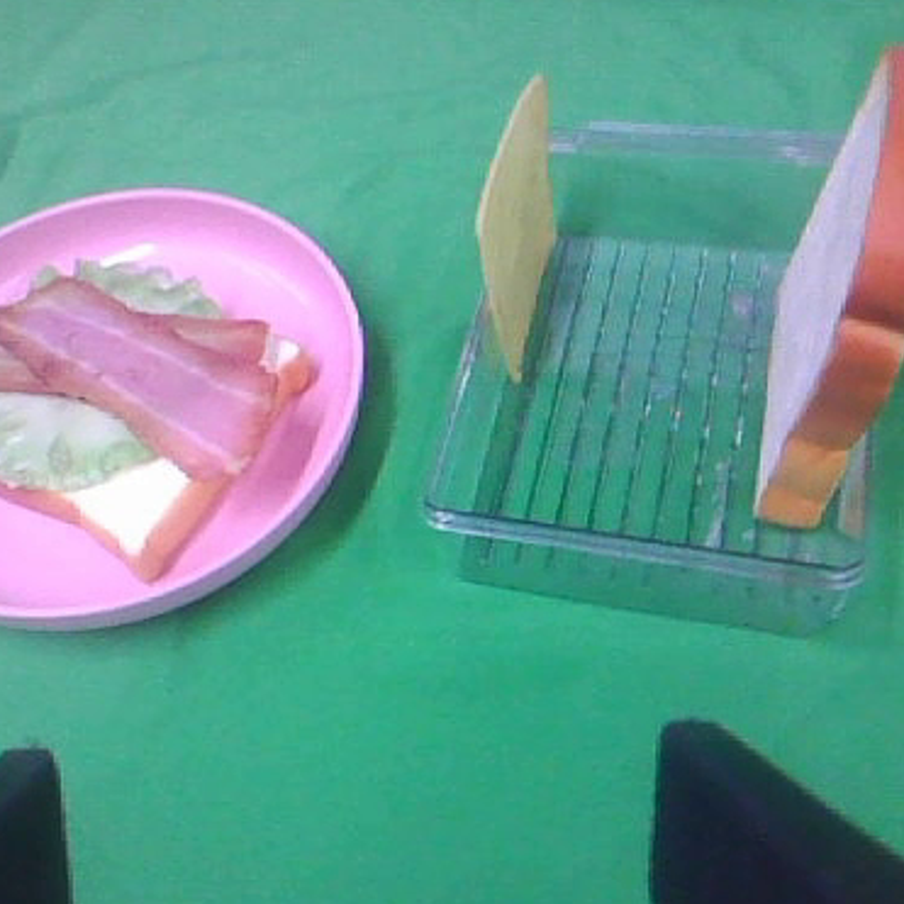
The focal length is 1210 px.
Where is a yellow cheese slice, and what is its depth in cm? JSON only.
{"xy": [515, 225], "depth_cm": 44.7}
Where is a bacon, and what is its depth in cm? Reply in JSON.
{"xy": [196, 400], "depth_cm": 44.3}
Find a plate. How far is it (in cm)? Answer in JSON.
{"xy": [1, 561], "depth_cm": 44.9}
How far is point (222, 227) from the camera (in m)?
0.513
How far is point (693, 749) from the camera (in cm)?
11.0
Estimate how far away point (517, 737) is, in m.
0.383
